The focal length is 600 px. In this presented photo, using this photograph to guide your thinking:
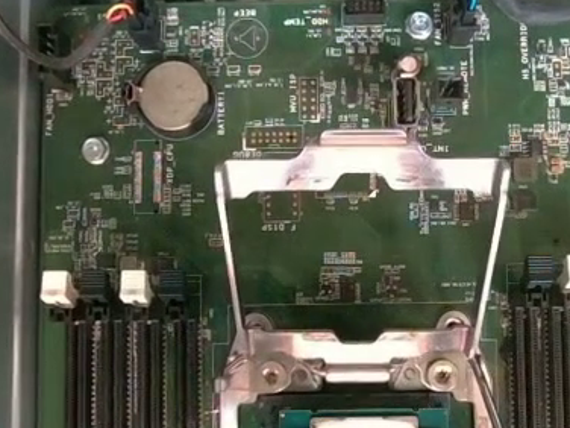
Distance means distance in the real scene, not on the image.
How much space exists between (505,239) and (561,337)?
3.1 centimetres

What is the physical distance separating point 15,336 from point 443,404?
0.117m

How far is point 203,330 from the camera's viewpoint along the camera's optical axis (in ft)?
0.559

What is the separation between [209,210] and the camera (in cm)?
17.5

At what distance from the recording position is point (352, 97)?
0.177 meters

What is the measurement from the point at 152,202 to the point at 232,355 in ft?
0.163

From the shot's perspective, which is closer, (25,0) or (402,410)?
(402,410)

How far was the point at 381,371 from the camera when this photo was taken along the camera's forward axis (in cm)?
15.8

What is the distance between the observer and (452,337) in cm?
15.9

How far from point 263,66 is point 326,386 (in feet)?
0.307

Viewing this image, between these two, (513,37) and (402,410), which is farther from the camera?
(513,37)

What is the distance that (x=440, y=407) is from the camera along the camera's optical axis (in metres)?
0.154

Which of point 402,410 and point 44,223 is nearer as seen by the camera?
point 402,410

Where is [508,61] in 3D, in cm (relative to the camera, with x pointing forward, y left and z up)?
(17.4, -6.5, 4.4)

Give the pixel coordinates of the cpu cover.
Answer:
[364,164]

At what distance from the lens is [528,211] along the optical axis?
168 mm

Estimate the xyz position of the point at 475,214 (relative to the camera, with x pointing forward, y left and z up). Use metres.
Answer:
(0.169, -0.054, 0.000)

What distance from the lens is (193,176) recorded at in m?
0.177
